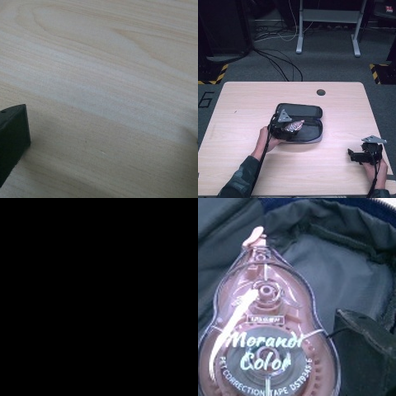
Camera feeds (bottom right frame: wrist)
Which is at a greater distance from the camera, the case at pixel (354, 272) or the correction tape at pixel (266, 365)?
case
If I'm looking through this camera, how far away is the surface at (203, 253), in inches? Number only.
6.5
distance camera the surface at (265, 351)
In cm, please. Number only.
7.8
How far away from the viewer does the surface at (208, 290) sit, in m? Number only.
0.174
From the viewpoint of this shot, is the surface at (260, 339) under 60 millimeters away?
No.
